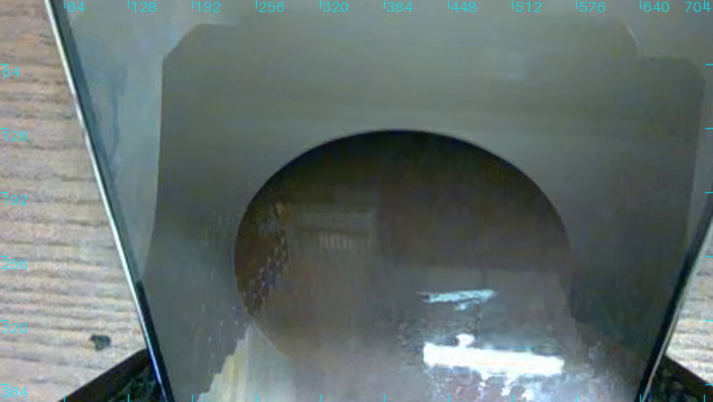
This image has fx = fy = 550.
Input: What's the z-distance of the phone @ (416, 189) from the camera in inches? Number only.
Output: 3.5
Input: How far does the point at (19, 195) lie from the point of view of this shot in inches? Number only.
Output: 4.0
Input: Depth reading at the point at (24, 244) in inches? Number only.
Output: 4.2
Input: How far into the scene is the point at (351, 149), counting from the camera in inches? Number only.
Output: 3.5
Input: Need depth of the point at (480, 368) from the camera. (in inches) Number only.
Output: 4.0
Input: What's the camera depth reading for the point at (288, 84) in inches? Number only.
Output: 3.3
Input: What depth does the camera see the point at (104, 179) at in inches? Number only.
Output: 3.8
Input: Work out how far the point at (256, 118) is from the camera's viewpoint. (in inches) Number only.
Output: 3.4
